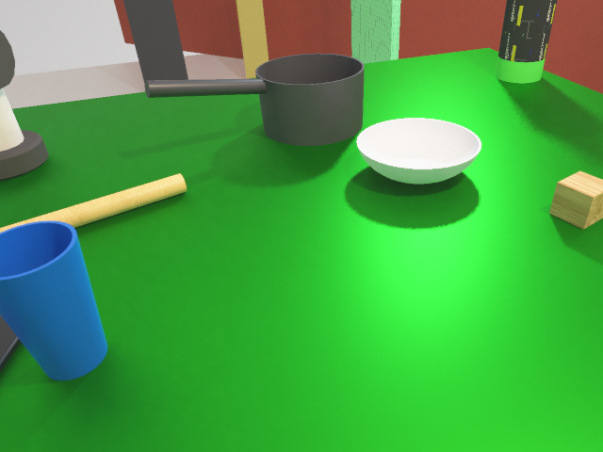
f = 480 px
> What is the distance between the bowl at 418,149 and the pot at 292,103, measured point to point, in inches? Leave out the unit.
7.7
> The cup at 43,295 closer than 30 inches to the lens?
yep
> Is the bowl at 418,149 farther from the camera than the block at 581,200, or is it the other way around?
bowl
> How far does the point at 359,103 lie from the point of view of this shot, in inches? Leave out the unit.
29.2
